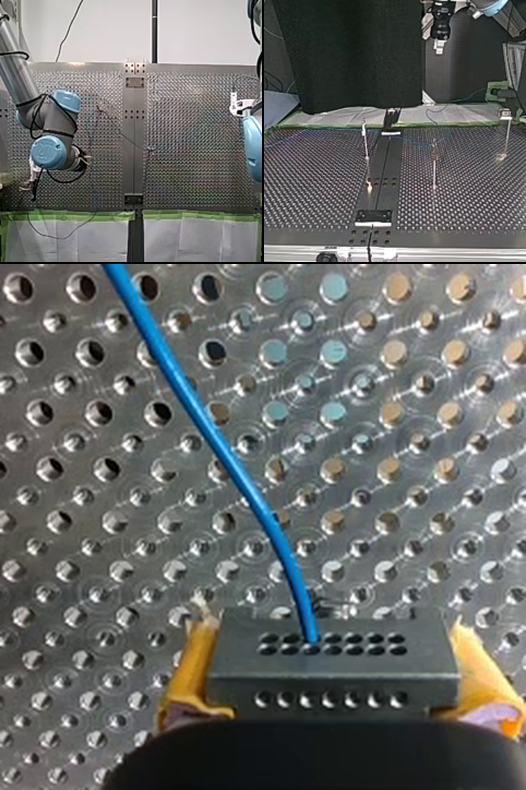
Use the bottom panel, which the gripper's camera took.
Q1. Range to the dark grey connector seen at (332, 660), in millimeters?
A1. That's 110 millimeters.

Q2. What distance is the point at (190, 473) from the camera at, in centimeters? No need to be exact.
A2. It's roughly 25 centimeters from the lens.

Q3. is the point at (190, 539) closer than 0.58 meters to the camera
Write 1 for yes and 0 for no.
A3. 1

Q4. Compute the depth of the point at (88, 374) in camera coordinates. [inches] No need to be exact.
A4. Maybe 9 inches.

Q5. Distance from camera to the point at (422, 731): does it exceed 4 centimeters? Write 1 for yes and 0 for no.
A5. 1

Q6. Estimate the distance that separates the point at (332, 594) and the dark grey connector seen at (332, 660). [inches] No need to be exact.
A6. Roughly 6 inches.

